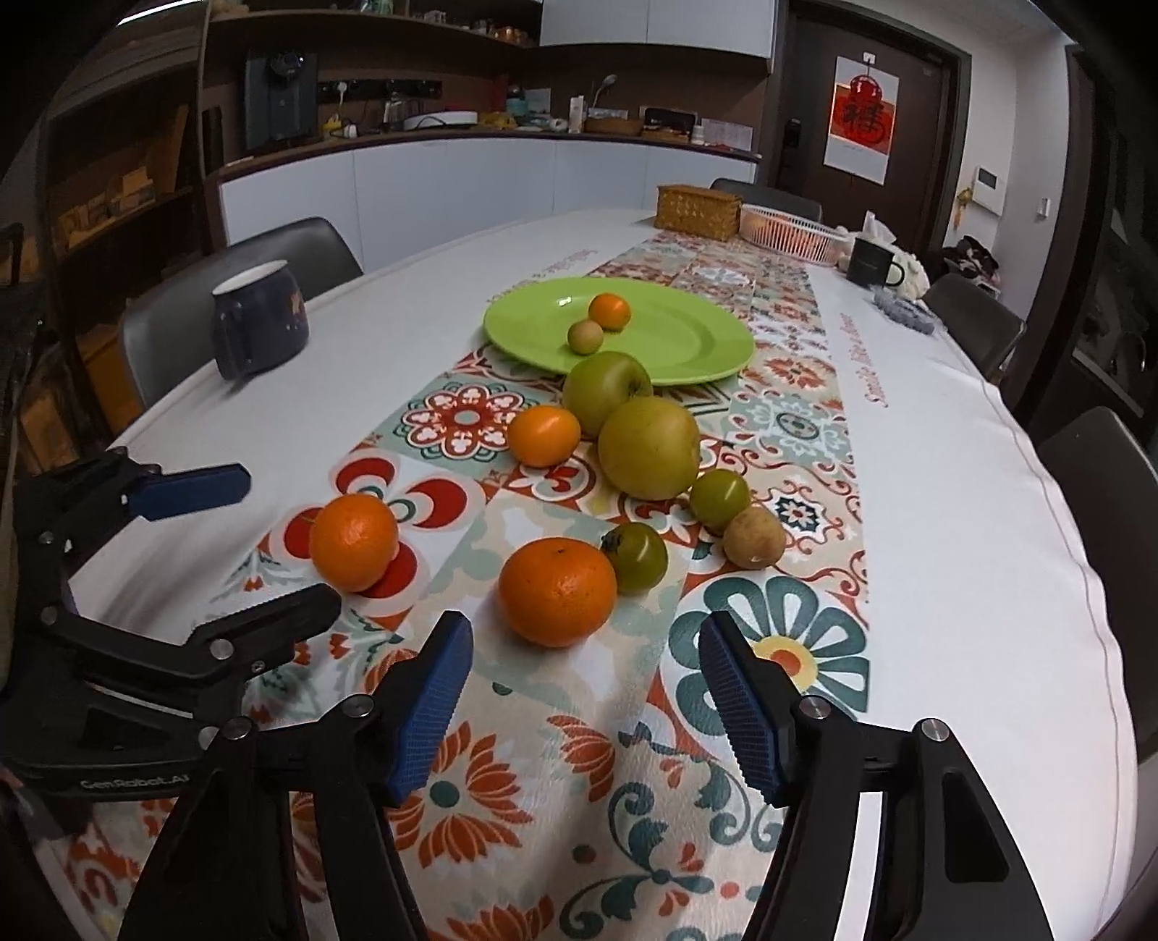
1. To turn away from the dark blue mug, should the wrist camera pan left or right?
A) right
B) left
A)
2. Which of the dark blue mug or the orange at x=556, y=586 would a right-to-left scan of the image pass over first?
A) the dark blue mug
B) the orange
B)
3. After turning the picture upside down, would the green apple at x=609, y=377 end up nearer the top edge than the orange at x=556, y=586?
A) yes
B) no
B)
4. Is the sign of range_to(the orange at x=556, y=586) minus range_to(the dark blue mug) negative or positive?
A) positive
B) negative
B)
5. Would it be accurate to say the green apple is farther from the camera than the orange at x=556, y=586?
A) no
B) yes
B)
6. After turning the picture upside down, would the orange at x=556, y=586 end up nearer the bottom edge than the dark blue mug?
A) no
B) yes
A)
